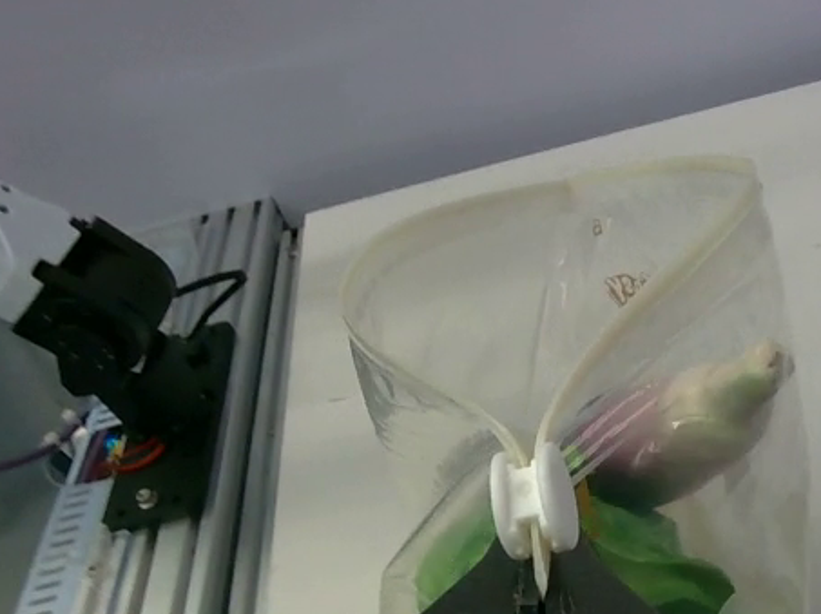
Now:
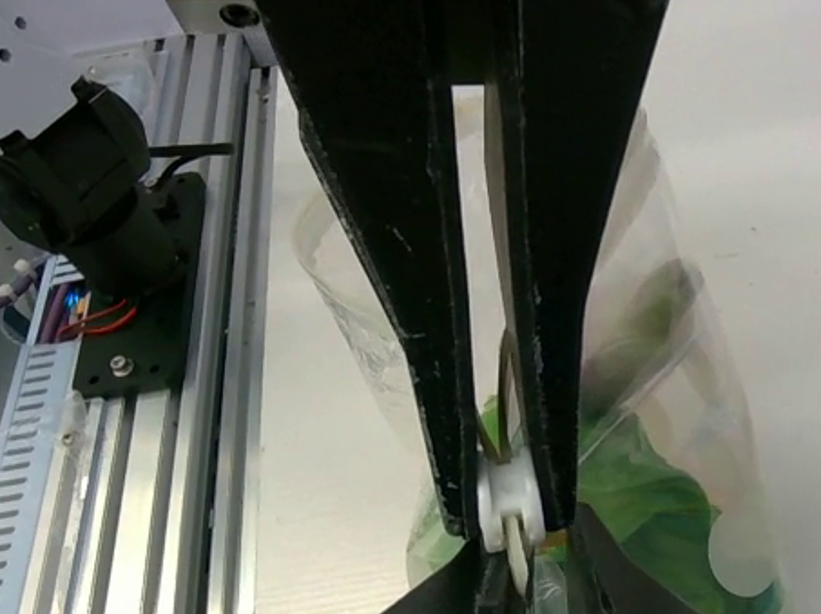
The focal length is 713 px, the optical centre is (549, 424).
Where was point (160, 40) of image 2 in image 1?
[205, 216]
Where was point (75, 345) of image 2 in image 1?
[108, 483]
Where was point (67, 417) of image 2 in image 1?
[94, 550]
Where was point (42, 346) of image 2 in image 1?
[79, 486]
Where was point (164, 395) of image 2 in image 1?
[184, 524]
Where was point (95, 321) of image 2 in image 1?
[127, 459]
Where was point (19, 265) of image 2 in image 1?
[66, 414]
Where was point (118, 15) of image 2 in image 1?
[171, 198]
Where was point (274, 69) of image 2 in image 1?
[301, 227]
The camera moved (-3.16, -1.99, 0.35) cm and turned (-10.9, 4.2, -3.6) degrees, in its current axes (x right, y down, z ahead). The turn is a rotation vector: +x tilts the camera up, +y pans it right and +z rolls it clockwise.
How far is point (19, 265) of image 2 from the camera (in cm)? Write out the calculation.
In image 1: (66, 414)
Lens distortion: too large to triangulate
Depth by eye: about 51.8 cm
